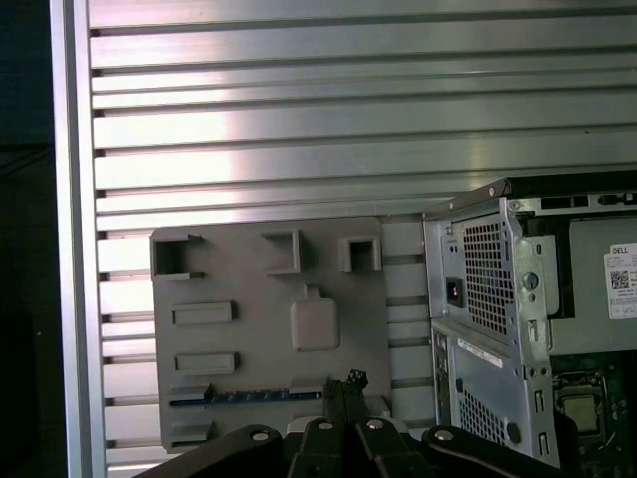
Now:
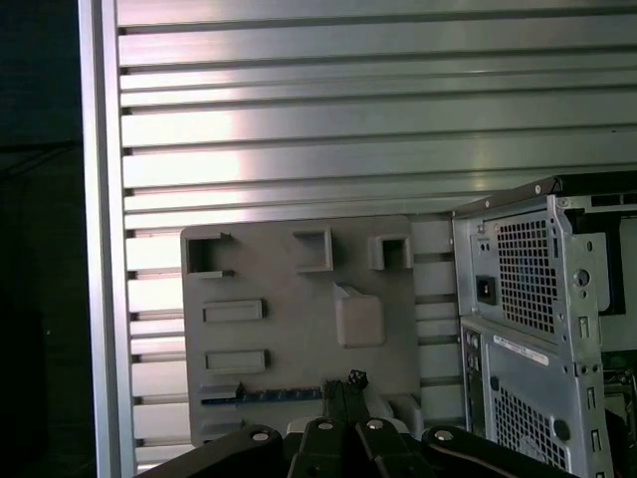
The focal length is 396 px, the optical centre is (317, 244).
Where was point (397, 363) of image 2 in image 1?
[368, 365]
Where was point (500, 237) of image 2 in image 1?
[465, 239]
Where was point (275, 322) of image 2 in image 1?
[244, 323]
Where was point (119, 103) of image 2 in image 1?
[91, 104]
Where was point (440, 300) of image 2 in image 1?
[412, 301]
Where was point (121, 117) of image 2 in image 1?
[93, 118]
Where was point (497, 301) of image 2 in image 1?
[463, 303]
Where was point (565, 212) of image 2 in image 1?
[516, 215]
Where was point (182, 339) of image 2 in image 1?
[153, 340]
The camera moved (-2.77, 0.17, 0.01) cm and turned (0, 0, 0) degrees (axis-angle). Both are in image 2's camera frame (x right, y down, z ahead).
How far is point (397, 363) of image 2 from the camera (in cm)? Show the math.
Same point in image 1: (368, 365)
Lens distortion: small
With the camera's turn undone = (368, 365) rotated by (0, 0, 0) degrees = (368, 365)
Disparity in x = 368 - 397 = -29 px
Pixels from centre = 368 - 317 = 51 px
Depth = (focal length · move right - pixels from centre · move ahead) / disparity = (396 · (-2.77) - 51 · 0.01) / (-29) = (-1096.92 - 0.51) / (-29) = -1097.43 / (-29) = 37.8 cm
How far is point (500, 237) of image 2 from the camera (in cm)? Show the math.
Same point in image 1: (465, 239)
Lens distortion: small
With the camera's turn undone = (465, 239) rotated by (0, 0, 0) degrees = (465, 239)
Disparity in x = 465 - 500 = -35 px
Pixels from centre = 465 - 317 = 148 px
Depth = (focal length · move right - pixels from centre · move ahead) / disparity = (396 · (-2.77) - 148 · 0.01) / (-35) = (-1096.92 - 1.48) / (-35) = -1098.4 / (-35) = 31.4 cm
